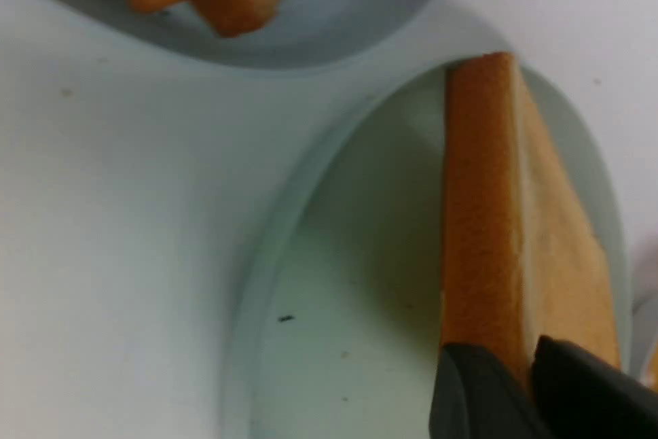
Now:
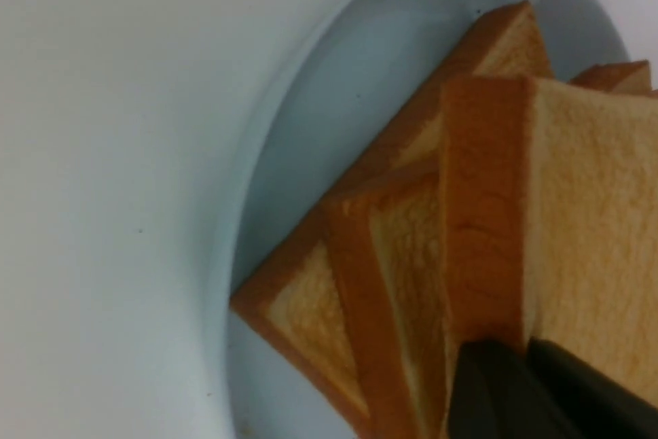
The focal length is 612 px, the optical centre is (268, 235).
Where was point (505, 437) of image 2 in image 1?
on the gripper
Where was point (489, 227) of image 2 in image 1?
moved
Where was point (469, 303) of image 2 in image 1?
moved
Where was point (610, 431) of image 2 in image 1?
on the gripper
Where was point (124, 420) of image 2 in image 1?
out of view
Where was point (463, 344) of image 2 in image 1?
on the gripper
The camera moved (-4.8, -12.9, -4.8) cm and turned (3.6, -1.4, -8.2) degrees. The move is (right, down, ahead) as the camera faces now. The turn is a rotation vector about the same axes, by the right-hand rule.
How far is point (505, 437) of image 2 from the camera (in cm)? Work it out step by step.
In image 1: it moves with the camera, so can't triangulate
Depth by eye ≈ 8.8 cm
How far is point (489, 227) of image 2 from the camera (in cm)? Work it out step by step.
In image 1: it moved, so can't triangulate
Depth by eye ≈ 11.0 cm
